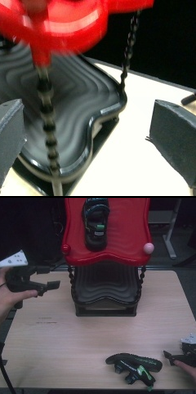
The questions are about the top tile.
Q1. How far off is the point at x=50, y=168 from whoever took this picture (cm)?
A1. 25.1 centimetres

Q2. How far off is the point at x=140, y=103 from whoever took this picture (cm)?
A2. 58.5 centimetres

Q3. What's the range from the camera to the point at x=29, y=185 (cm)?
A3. 34.8 centimetres

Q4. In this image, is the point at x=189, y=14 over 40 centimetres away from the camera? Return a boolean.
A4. true

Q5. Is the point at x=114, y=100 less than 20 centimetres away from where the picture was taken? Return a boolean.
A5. false

